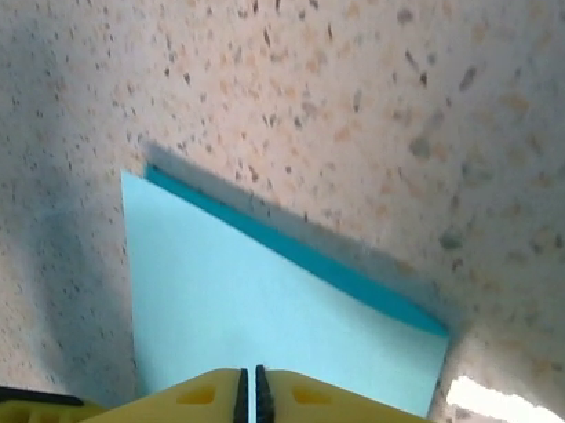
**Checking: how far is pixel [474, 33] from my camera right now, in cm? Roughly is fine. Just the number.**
9

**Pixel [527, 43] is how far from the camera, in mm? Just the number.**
82

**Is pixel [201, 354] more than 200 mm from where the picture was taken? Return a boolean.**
false

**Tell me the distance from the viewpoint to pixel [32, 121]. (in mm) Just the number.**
205

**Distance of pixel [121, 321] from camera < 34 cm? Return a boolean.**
true

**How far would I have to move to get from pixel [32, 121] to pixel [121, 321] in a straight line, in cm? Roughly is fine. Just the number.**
9

